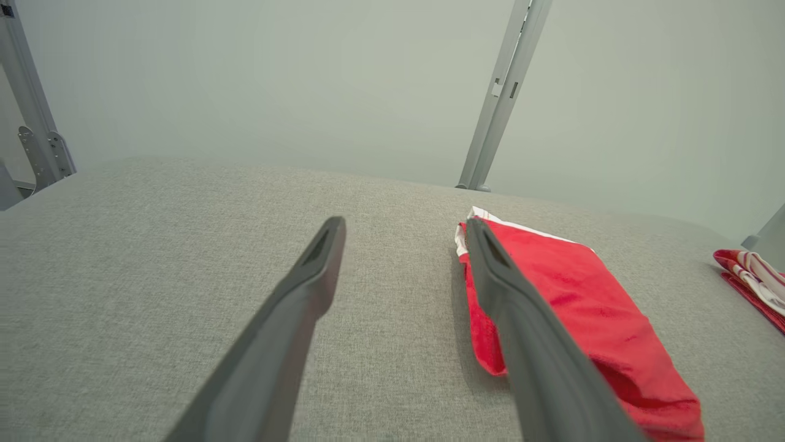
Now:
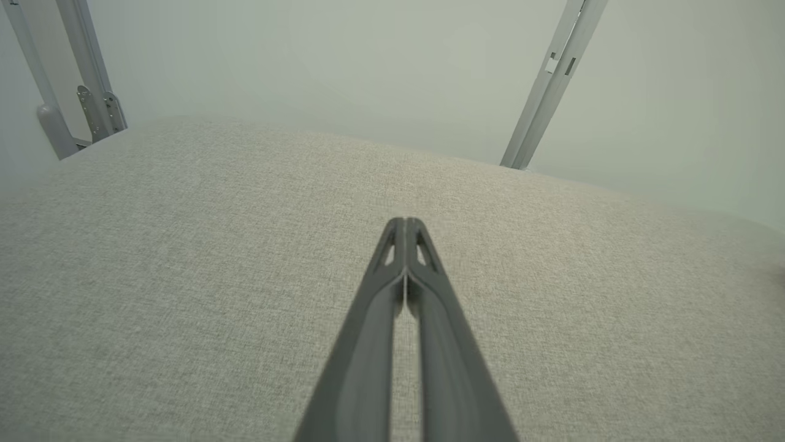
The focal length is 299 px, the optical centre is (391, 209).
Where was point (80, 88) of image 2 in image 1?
[21, 129]
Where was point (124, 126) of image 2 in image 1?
[71, 167]
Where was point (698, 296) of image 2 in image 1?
[634, 300]
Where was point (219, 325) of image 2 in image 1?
[168, 380]
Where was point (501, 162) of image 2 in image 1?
[459, 181]
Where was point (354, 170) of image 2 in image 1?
[309, 205]
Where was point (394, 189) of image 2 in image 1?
[348, 222]
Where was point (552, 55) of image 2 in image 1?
[496, 80]
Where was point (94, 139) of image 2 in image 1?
[39, 181]
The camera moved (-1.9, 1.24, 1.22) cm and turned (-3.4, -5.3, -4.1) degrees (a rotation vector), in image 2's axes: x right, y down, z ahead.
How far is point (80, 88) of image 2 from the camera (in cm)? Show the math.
Same point in image 1: (21, 129)
Lens distortion: too large to triangulate
Estimated depth ≈ 69.1 cm
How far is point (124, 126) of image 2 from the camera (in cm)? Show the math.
Same point in image 1: (71, 167)
Lens distortion: too large to triangulate
Estimated depth ≈ 74.7 cm
